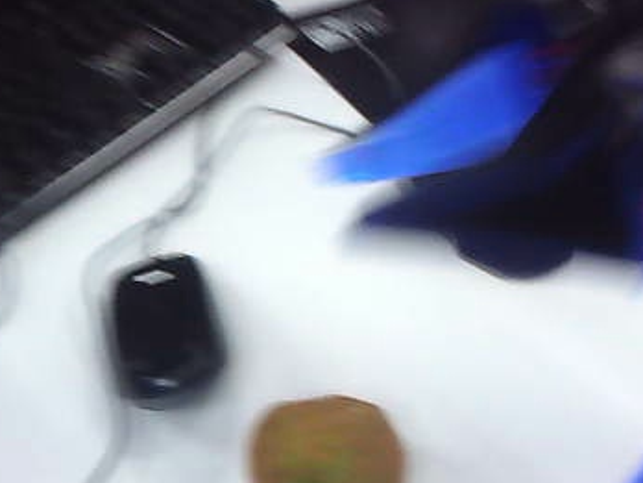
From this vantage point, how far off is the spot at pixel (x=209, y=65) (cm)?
About 56.4 centimeters
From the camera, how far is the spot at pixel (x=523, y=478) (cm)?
About 39.5 centimeters
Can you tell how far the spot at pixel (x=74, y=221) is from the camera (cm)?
About 49.6 centimeters
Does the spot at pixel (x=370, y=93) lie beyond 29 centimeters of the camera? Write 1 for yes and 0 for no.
1
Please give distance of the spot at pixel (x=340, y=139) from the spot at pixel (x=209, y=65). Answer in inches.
About 4.0 inches
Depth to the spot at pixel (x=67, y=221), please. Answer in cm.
About 49.5 centimeters
